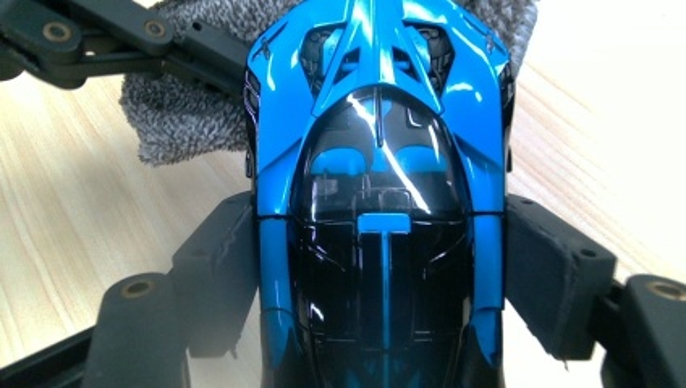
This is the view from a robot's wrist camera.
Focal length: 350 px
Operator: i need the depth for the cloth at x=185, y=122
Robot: 0.127 meters.
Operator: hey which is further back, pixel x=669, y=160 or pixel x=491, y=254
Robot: Pixel x=669, y=160.
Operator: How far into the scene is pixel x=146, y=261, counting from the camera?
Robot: 0.187 meters.
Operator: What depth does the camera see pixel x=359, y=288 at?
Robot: 0.071 meters.
